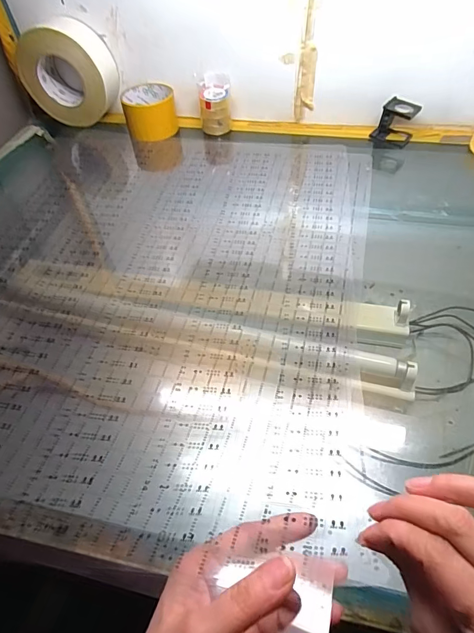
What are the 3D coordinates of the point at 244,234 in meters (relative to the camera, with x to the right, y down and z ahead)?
(0.009, -0.100, 0.477)

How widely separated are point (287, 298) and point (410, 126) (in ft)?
1.369

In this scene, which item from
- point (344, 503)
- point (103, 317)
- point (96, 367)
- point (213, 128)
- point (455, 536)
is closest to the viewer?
point (455, 536)

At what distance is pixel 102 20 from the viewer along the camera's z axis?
1.932ft

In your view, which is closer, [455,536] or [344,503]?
[455,536]

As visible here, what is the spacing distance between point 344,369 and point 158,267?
0.238 meters

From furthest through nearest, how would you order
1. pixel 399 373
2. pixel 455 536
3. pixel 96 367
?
1. pixel 399 373
2. pixel 96 367
3. pixel 455 536

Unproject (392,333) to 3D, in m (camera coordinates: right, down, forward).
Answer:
(0.217, 0.023, 0.543)

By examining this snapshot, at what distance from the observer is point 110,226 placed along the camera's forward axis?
499 mm

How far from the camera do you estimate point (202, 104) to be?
607 millimetres

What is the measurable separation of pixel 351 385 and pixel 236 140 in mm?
502

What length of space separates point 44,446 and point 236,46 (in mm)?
593

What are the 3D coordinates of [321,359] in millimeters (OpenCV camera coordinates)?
(78, 40, 360)

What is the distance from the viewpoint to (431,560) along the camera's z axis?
19.2cm

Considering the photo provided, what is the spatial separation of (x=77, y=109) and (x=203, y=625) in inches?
29.39

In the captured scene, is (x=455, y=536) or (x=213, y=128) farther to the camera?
(x=213, y=128)

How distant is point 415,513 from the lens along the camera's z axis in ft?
0.674

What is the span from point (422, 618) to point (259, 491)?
111mm

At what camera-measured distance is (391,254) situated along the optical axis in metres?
0.688

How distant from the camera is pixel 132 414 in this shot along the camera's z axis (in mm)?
336

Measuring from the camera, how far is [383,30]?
1.783 feet

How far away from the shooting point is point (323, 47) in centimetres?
56.1

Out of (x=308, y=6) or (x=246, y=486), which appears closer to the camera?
(x=246, y=486)
